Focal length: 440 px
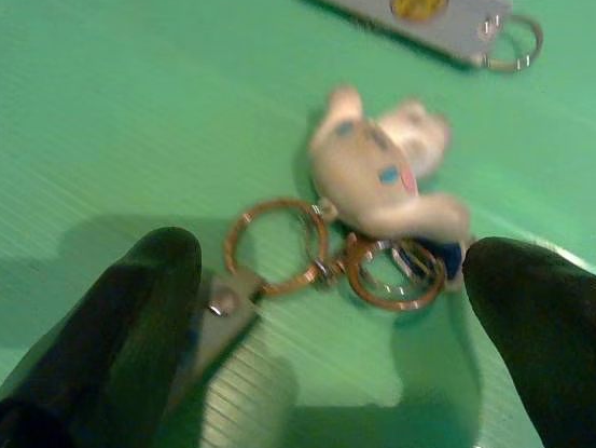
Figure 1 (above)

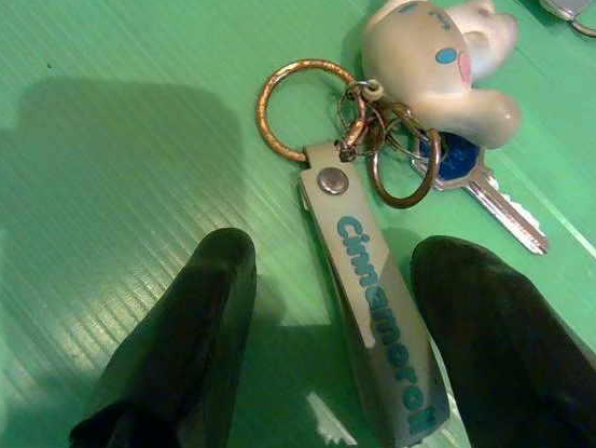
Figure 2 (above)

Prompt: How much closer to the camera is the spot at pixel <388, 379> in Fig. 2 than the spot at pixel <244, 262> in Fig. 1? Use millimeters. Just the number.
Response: 26

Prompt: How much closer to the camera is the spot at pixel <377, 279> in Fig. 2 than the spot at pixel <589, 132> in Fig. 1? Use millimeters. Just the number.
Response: 40

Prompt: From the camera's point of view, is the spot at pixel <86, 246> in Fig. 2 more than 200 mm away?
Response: no

